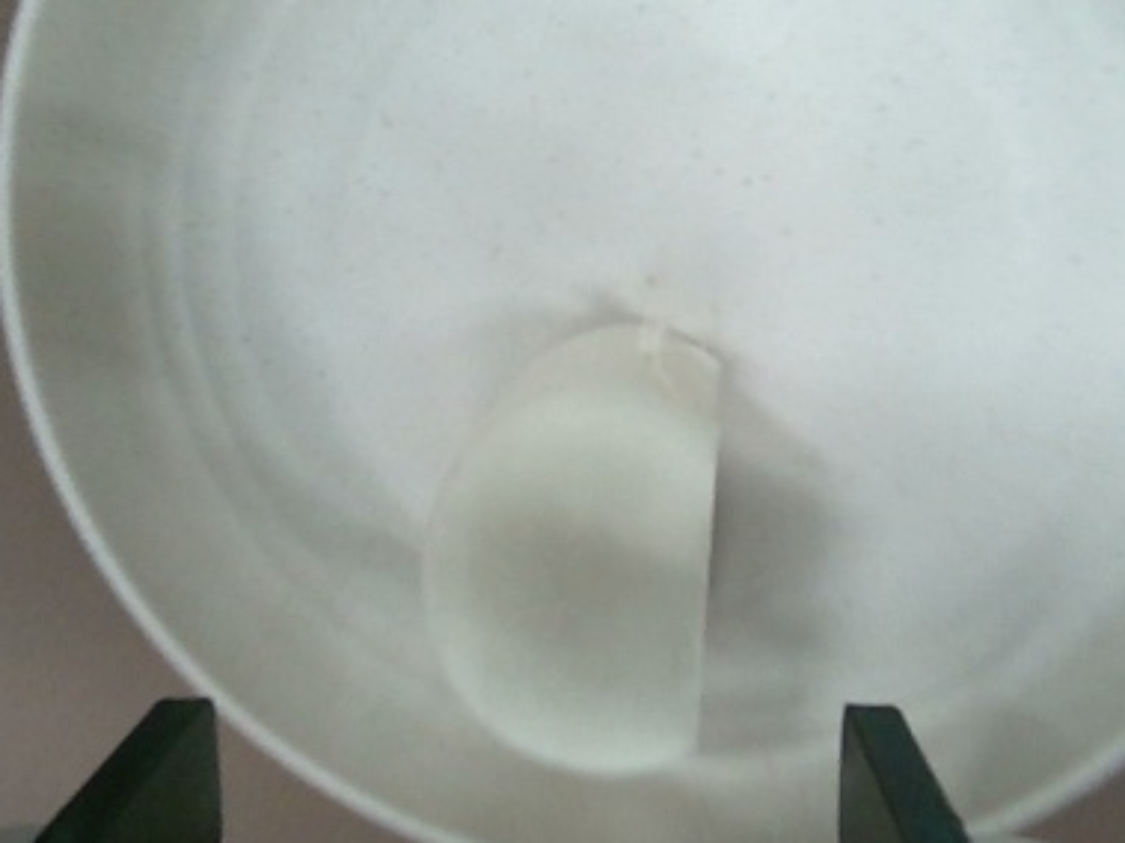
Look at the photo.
[request] How long is the small pale half-round bun seen at [577, 559] please? Give it in cm. No need to be exact.
[reply] around 7 centimeters
[request] check: width of the small pale half-round bun seen at [577, 559] < 2 centimeters?
[reply] nope
[request] Next, the distance between the plate seen at [829, 63] and the small pale half-round bun seen at [577, 559]. Give it in cm. No need to be exact.
[reply] around 8 centimeters
[request] Range to the plate seen at [829, 63]? Give it in cm. No need to be exact.
[reply] around 17 centimeters
